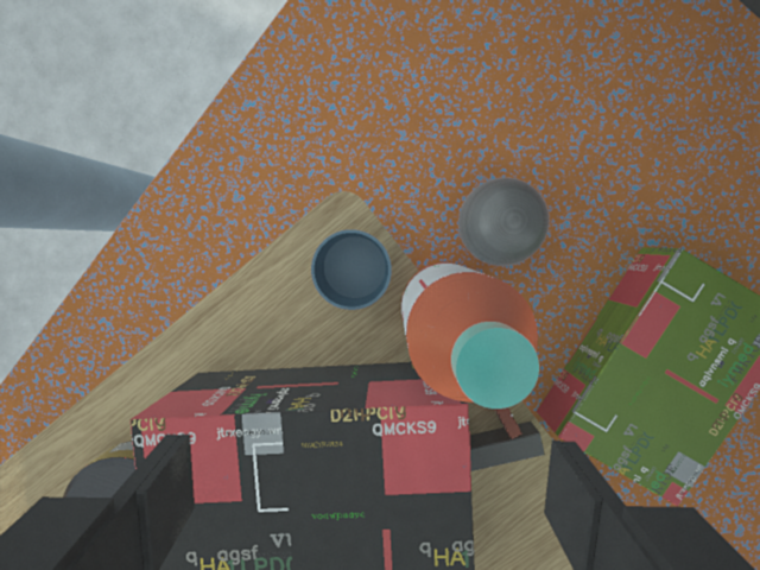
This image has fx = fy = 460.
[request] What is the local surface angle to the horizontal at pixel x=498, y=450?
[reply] 1°
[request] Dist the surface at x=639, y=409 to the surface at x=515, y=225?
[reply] 14.2 centimeters
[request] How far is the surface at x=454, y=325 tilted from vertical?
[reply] 28°
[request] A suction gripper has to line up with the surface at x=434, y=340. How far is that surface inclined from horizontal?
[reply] 62°
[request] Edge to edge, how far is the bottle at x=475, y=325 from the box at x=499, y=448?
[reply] 6.8 centimeters
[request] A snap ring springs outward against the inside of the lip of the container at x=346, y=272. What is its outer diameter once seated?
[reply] 4.8 centimeters
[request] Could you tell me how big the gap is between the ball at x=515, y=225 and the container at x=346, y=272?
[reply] 4.9 centimeters
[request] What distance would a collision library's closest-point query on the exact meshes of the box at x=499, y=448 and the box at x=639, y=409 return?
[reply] 0.8 centimeters
